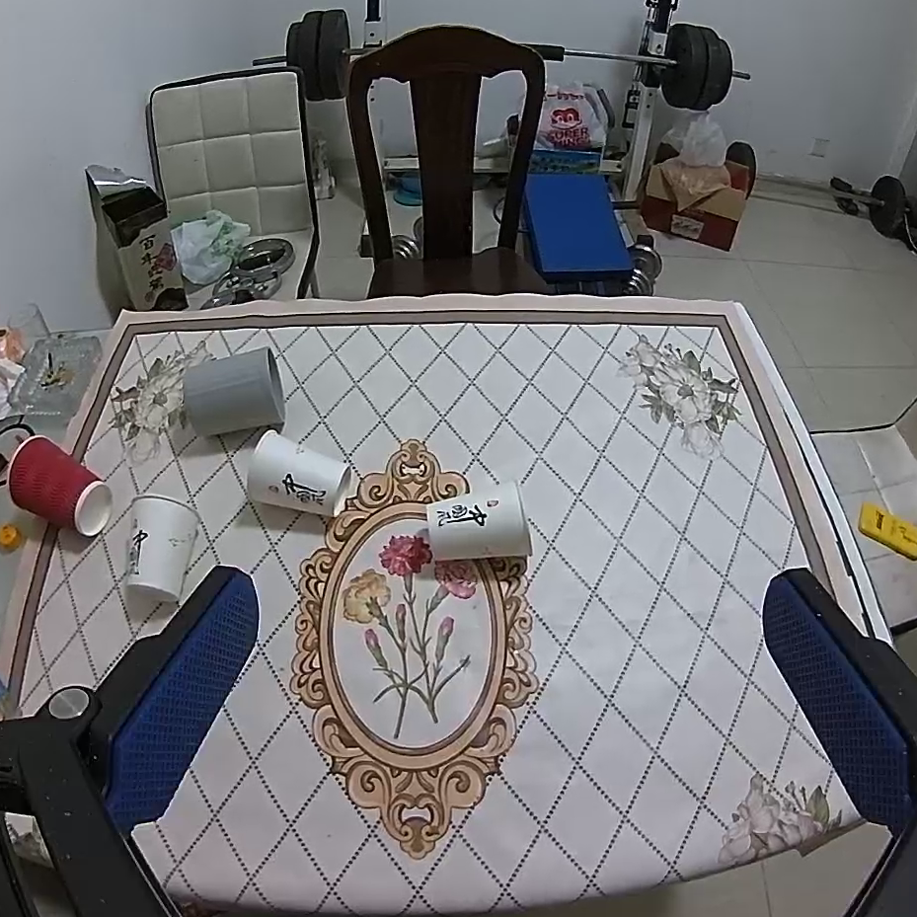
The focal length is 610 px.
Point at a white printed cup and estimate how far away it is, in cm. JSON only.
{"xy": [490, 522], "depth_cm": 51.7}
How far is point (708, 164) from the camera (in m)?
2.053
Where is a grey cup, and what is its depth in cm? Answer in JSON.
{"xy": [237, 393], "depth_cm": 58.5}
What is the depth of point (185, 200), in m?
1.309
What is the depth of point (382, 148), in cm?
223.6
